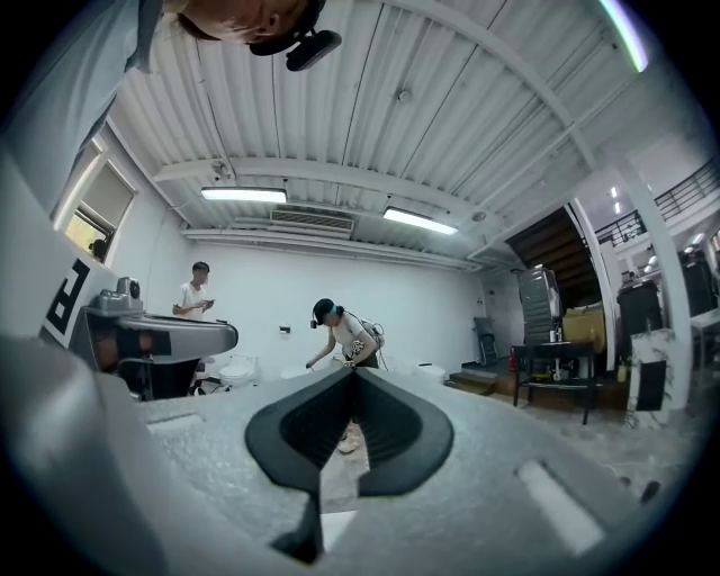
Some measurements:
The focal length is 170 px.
3D dist the point at (365, 203) to the person at (343, 339): 1.9 m
depth margin the point at (228, 302) over the point at (437, 169): 0.9 m
shallower of the point at (365, 203) and the person at (343, 339): the person at (343, 339)
the point at (496, 291) camera depth: 4.0 m
the point at (486, 253) vs the point at (244, 222) depth delta: 0.6 m
distance camera to the point at (356, 209): 2.3 m
